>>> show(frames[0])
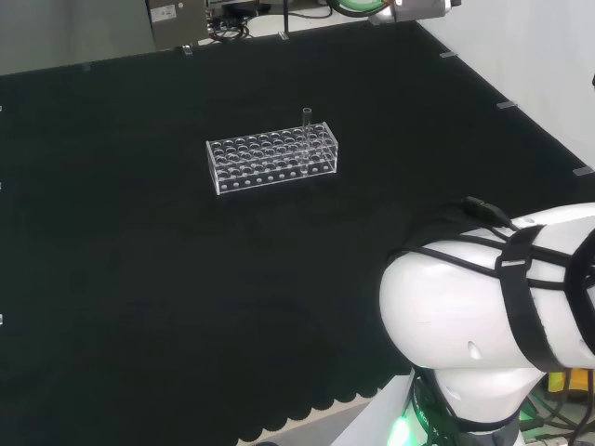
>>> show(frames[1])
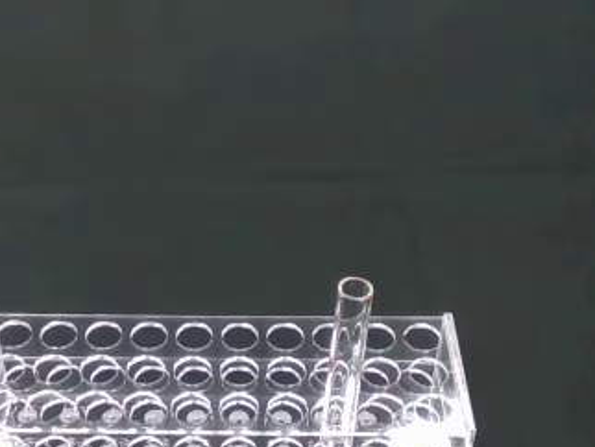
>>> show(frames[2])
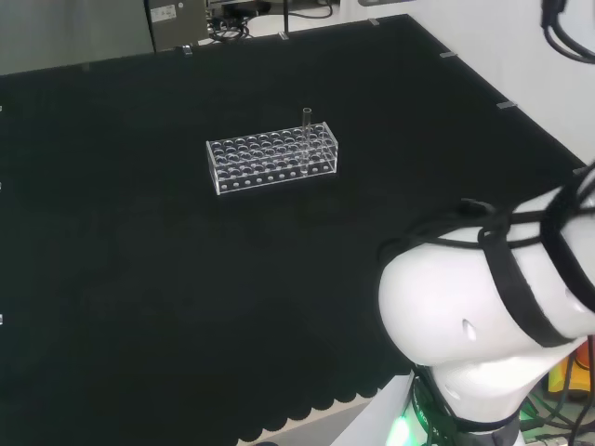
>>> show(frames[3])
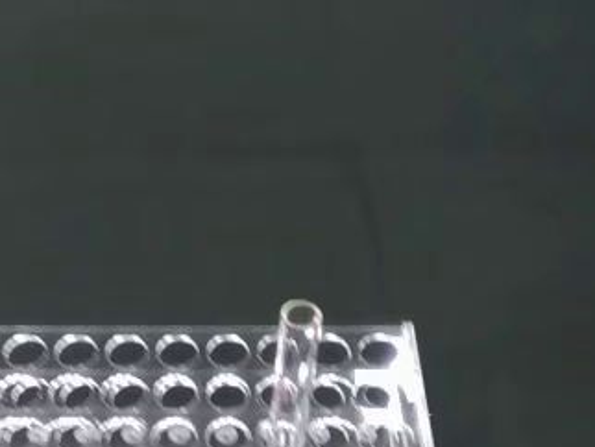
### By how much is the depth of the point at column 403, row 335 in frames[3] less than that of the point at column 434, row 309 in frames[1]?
17.5 cm

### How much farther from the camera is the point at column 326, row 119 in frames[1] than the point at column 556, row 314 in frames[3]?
21.4 cm

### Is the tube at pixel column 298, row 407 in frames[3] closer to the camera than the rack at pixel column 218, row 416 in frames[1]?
Yes

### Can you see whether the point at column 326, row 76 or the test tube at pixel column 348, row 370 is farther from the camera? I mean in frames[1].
The point at column 326, row 76

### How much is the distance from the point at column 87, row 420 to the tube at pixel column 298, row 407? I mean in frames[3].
10.4 cm

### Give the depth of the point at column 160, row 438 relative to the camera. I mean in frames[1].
56.8 cm

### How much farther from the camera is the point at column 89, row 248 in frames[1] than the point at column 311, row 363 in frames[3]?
29.3 cm

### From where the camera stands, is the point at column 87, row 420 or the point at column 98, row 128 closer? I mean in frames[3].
The point at column 87, row 420

